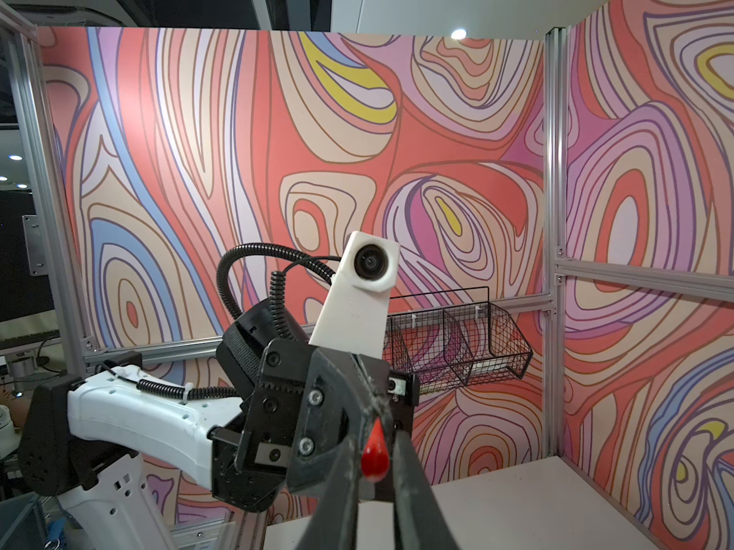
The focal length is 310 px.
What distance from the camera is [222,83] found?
0.59 metres

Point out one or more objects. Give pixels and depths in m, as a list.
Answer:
- sleeve (375, 454): 0.098 m

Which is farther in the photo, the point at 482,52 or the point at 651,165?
the point at 482,52

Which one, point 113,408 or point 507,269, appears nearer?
point 113,408

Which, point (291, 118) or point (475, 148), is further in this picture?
point (475, 148)

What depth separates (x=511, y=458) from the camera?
2.600ft

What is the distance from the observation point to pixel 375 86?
626 mm

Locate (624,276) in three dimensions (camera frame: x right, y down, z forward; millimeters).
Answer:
(492, 2, 567)

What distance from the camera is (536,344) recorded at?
758 mm

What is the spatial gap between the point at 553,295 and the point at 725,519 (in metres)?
0.42

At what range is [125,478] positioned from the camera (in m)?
0.35

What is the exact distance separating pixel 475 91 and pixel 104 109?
0.72 metres

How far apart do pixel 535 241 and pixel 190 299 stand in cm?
77.2

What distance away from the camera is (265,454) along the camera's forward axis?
0.557 feet

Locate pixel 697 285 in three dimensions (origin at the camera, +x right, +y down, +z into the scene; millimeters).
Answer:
(513, 16, 455)

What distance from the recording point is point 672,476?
1.752 feet

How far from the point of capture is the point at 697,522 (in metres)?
0.50

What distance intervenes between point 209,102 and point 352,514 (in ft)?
2.27
